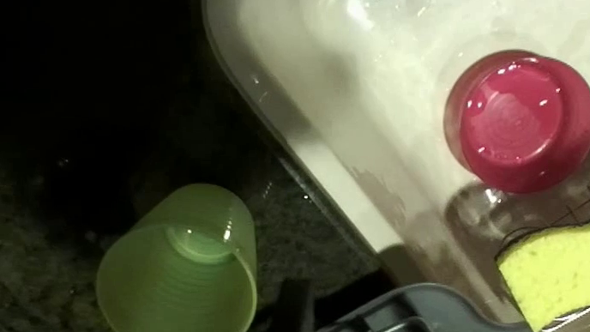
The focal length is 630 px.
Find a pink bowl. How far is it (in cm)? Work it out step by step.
Location: (520, 123)
Edge pixels: (500, 190), (540, 55)
Apparent size = √((540 - 500)² + (190 - 55)²) = 141 px
Actual size ≈ 12.2 cm
Depth = focal length · actual size / apparent size = 630 · 12.2 / 141 = 54.5 cm
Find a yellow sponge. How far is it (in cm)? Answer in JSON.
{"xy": [582, 262], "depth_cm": 46.1}
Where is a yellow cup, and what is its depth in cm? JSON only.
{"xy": [185, 284], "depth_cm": 31.2}
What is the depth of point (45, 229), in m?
0.38
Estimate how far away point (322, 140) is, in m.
0.40
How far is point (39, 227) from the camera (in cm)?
37.5
